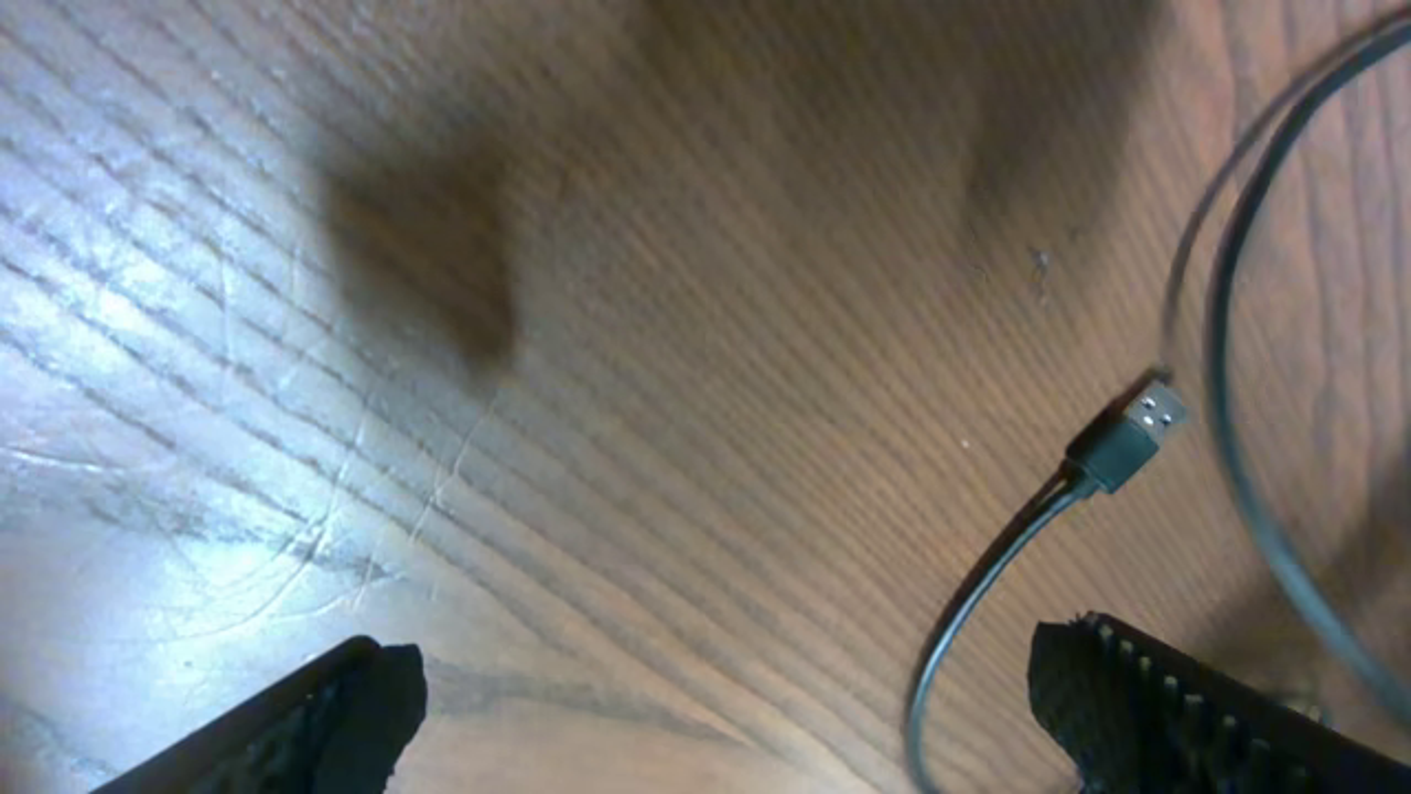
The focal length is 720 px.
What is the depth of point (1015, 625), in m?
0.213
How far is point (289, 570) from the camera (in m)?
0.131
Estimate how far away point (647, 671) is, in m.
0.171
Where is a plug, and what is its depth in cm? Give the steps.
Pixel: (1118, 440)
Opposite edges: (1086, 476), (1171, 390)
Size in the image = sqrt((1171 - 1086)**2 + (476 - 390)**2) = 121 px
True size ~ 3.3 cm
Distance from the camera = focal length * true size / size in the image = 720 * 3.3 / 121 = 19.6 cm
